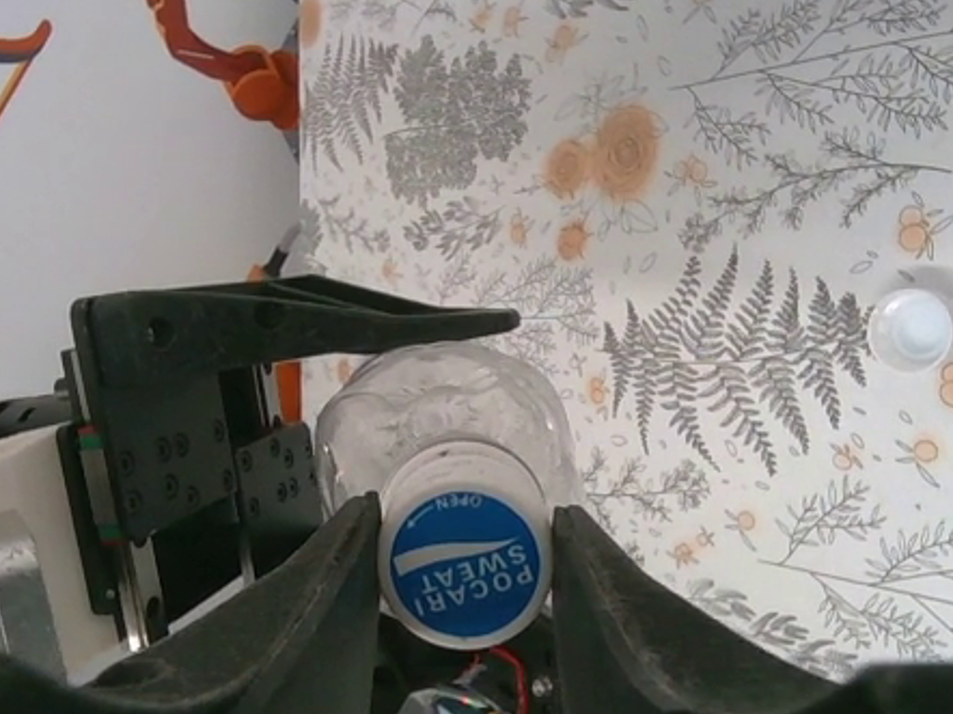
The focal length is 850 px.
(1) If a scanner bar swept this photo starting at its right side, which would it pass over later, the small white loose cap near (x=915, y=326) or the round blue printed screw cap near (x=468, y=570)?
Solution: the round blue printed screw cap
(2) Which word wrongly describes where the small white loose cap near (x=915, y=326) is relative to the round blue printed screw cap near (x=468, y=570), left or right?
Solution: left
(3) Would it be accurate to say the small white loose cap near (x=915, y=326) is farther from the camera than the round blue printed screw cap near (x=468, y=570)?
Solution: yes
